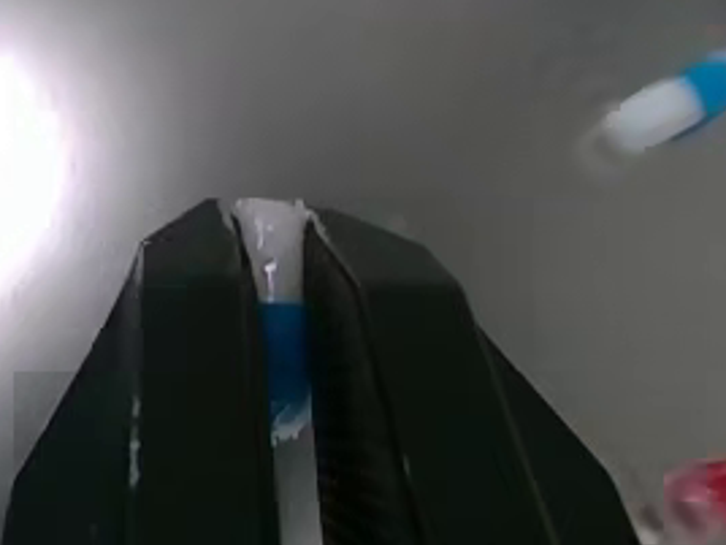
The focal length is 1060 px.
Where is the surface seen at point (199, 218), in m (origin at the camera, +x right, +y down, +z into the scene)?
(-0.015, -0.005, 0.095)

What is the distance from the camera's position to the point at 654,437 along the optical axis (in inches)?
5.71

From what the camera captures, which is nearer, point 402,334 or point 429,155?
point 402,334

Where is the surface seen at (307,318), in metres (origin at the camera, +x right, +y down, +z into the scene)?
(-0.005, 0.004, 0.094)

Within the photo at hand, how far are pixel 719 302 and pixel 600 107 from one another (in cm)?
3.2

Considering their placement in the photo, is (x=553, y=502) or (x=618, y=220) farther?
(x=618, y=220)

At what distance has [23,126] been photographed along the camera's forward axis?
0.446ft

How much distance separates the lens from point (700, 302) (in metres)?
0.154

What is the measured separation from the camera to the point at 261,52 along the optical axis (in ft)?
0.485

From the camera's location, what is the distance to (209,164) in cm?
14.1

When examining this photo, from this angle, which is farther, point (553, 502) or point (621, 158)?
point (621, 158)

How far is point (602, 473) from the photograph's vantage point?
0.239 ft

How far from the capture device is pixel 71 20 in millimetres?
142

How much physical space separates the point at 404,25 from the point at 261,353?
9.4cm

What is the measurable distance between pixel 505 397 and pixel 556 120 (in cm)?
9.0

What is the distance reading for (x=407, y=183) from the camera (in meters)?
0.148

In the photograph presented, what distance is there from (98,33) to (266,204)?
0.051 m

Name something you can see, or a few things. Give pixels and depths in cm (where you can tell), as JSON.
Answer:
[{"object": "held blue-white capsule", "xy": [283, 326]}, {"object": "loose blue-white capsule", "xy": [675, 109], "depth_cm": 15.6}]
